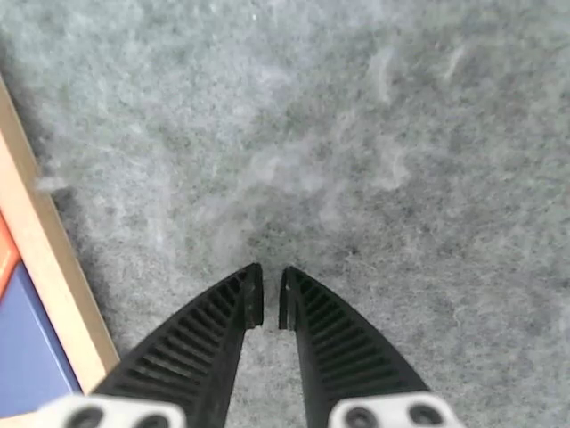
Measured from the camera, the closer of point column 198, row 20 and point column 295, row 415 is point column 198, row 20.
The 3D distance between point column 99, row 217 and point column 139, row 198 comes to 1.5 cm.
The camera sees point column 99, row 217 at a depth of 12.6 cm.
Point column 211, row 265 sits 12.8 cm from the camera.
